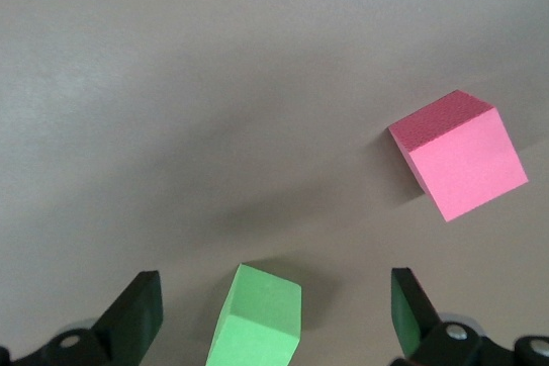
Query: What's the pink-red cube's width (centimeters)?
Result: 6.2 cm
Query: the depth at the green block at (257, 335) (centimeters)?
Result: 28.8 cm
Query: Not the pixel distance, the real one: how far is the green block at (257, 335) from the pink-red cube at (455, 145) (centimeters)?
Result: 19.7 cm
